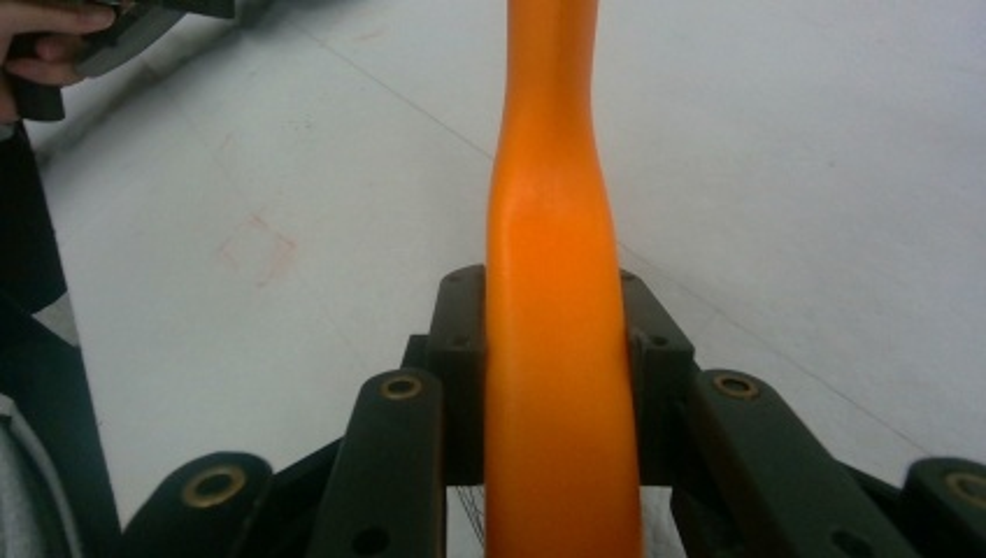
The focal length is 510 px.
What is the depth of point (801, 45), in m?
0.184
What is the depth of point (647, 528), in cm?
11.5
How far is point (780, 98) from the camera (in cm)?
17.6
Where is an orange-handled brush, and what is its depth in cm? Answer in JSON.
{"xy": [559, 349], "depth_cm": 8.0}
